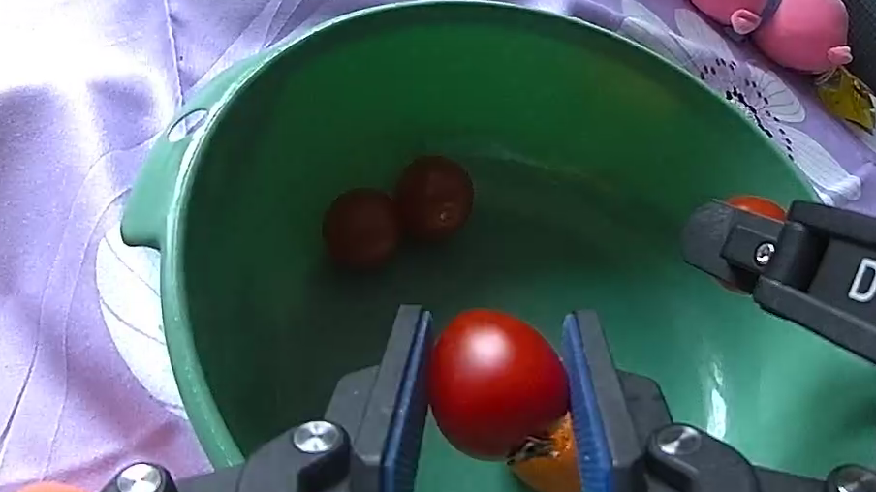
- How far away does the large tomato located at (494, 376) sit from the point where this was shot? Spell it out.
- ten centimetres
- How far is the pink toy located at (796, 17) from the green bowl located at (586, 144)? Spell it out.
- thirty-five centimetres
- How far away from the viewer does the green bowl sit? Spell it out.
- twenty-four centimetres
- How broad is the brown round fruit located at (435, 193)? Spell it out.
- three centimetres
